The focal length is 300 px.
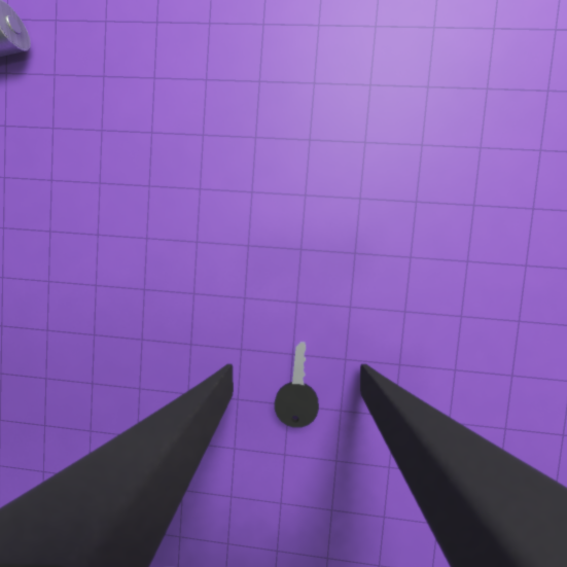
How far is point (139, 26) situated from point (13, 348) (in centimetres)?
19.3

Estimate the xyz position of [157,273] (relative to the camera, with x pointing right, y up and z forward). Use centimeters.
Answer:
(-6.9, 0.6, 16.6)

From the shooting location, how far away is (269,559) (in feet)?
0.559

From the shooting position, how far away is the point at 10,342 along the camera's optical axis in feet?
0.575

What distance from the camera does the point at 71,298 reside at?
0.171 metres

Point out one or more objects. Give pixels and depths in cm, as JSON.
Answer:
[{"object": "key", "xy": [296, 396], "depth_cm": 16.0}]

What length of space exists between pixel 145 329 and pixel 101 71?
142mm

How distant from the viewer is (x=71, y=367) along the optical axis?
0.568ft

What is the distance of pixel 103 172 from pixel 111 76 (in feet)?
0.167

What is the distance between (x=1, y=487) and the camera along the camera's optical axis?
18.1 centimetres

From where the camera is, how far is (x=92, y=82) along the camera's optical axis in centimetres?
16.3

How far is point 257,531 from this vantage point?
0.558 ft

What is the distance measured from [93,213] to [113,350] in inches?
3.05

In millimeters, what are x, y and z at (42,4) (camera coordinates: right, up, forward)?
(-130, 151, 163)

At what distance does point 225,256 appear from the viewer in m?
0.163

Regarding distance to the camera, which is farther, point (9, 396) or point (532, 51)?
point (9, 396)
